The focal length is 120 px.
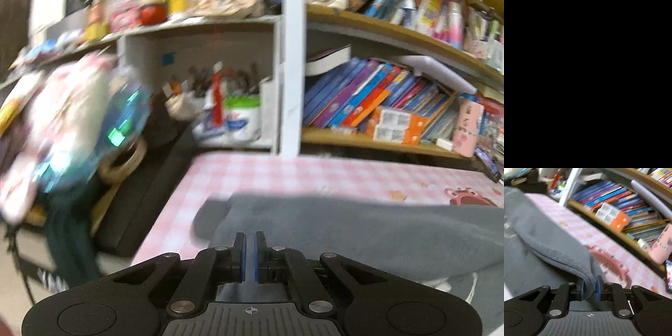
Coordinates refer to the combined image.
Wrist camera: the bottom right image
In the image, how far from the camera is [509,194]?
0.319 meters

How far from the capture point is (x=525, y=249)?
203mm

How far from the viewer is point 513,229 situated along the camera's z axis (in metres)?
0.242

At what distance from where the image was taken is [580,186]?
0.586 meters

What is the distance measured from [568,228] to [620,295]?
360 millimetres

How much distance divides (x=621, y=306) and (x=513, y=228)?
0.288 meters

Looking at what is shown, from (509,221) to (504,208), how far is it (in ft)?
0.262

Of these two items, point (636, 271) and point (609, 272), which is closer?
point (609, 272)

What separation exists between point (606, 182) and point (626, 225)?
249 millimetres

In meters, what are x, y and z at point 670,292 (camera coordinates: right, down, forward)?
(0.301, 0.149, 0.336)

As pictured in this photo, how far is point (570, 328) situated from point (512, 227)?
0.288m

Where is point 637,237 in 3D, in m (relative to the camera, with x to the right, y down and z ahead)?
(0.223, -0.067, 0.500)

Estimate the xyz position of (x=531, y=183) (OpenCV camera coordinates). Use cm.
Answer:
(-33.6, -40.8, 55.6)

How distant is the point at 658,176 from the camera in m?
0.370

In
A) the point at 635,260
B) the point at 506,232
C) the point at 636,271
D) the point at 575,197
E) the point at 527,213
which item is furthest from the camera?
the point at 575,197

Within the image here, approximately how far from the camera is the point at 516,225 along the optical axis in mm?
243

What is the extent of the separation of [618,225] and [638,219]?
10.1 centimetres

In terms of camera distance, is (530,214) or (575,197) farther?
(575,197)

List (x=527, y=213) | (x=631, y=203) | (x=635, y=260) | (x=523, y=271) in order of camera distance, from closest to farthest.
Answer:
(x=523, y=271) → (x=527, y=213) → (x=635, y=260) → (x=631, y=203)

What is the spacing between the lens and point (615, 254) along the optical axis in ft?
1.291

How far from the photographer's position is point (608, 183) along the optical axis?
1.677 ft

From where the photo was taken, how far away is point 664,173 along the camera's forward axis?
1.144ft

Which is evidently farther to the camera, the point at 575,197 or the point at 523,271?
the point at 575,197
